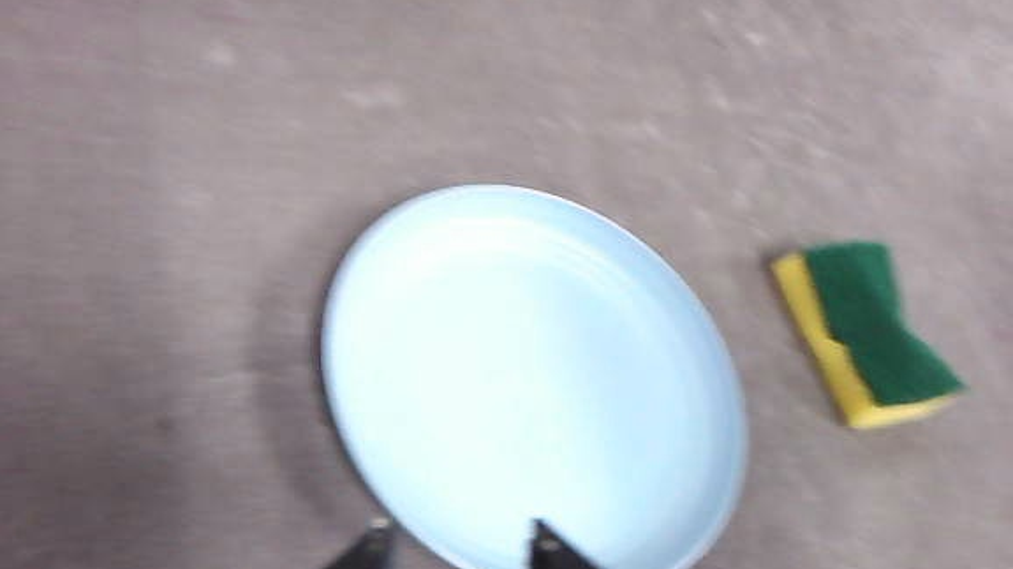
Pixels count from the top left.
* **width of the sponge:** 5 centimeters
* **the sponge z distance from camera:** 42 centimeters
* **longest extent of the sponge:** 11 centimeters
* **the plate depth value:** 38 centimeters
